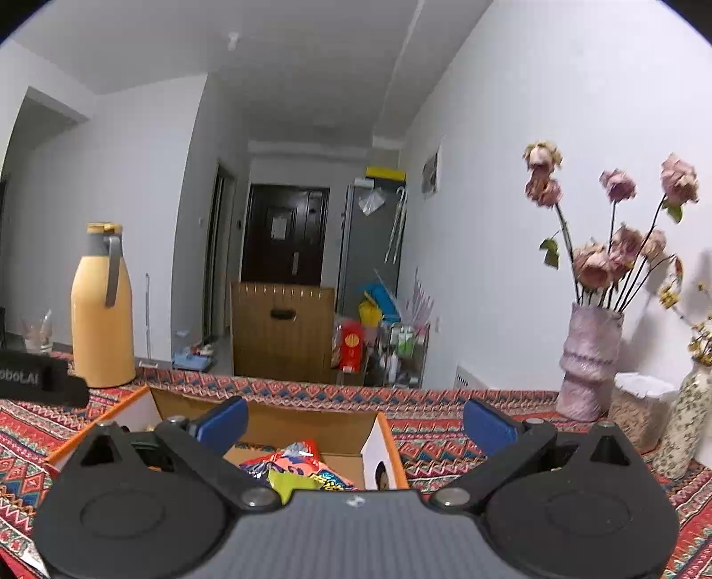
### Which one is more in the foreground, the box at (284, 423) or the spot at pixel (270, 235)?
box at (284, 423)

### Work out how far the box at (284, 423) is from the spot at pixel (316, 210). (Unit: m) Number only.
4.65

### Depth reading at the spot at pixel (127, 233)? (Unit: m) Number only.
2.33

### What's the distance from my viewpoint to the spot at pixel (316, 210)? (Unit: m) Number only.
4.68

### I need the depth offset of the spot at pixel (123, 179) relative to the spot at pixel (254, 542), please. (Unit: m) Number only.
2.18

### Estimate the distance that separates the spot at pixel (487, 561) and the spot at pixel (150, 246). (Unit: m) Number only.
3.03

### Find the distance between the spot at pixel (150, 246) and the camera. (Unit: m) Number only.
2.39

